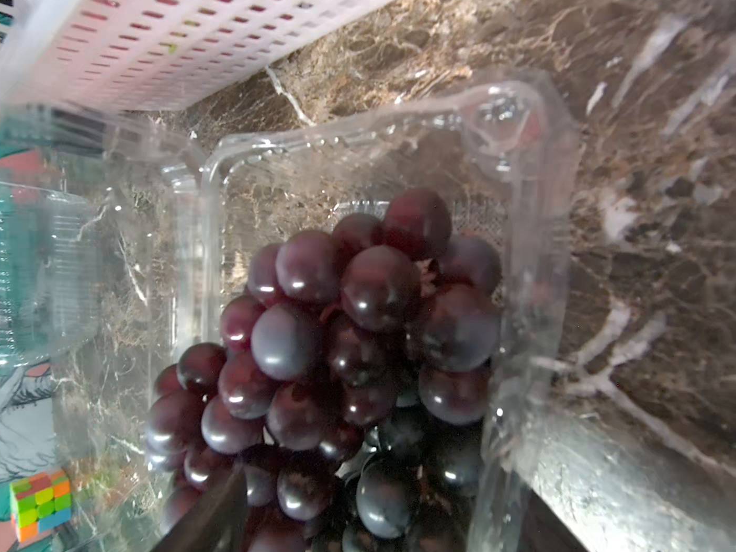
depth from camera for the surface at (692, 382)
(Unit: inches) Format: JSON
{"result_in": 4.0}
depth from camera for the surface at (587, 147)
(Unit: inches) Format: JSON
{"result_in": 4.5}
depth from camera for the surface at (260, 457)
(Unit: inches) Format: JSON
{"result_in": 4.1}
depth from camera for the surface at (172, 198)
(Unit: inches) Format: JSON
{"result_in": 10.9}
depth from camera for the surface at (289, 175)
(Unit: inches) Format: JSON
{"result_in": 7.8}
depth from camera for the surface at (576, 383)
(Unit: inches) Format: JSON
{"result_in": 4.6}
